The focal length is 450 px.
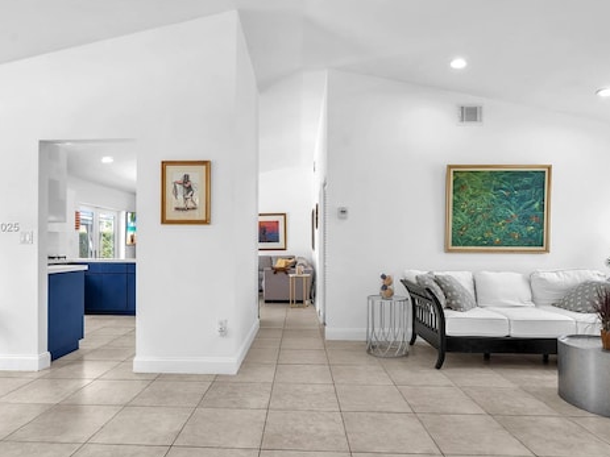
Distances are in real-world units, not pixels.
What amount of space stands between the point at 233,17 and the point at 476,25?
6.73 ft

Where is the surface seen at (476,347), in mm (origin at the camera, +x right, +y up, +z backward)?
(1532, -1068, -4197)

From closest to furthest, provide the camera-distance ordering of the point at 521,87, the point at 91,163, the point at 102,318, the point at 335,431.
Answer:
1. the point at 335,431
2. the point at 521,87
3. the point at 102,318
4. the point at 91,163

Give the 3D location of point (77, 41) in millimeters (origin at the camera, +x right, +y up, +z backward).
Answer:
(-1972, 1618, -3761)

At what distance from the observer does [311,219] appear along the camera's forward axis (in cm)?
972

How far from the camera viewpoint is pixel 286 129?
7.73 m

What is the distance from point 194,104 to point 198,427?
8.38 feet

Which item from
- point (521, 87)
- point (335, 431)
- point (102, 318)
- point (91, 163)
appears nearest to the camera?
point (335, 431)

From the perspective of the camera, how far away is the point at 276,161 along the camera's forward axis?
960 centimetres

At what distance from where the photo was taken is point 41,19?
11.0 feet

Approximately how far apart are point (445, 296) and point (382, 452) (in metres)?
2.33

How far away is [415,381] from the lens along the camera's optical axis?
3.78 metres

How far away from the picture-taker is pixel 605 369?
3.14m

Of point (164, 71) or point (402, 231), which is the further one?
point (402, 231)

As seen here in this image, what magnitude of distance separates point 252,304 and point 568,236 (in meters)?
3.69

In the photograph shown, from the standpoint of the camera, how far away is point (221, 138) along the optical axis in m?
3.83

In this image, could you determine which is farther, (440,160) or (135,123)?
(440,160)

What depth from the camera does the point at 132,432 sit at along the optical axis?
2600mm

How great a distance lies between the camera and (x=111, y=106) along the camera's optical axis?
151 inches

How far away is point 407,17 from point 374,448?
3344 millimetres

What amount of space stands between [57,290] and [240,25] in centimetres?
304

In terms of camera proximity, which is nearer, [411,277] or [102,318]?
[411,277]

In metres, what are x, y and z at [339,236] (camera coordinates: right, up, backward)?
(0.39, -0.09, -5.30)
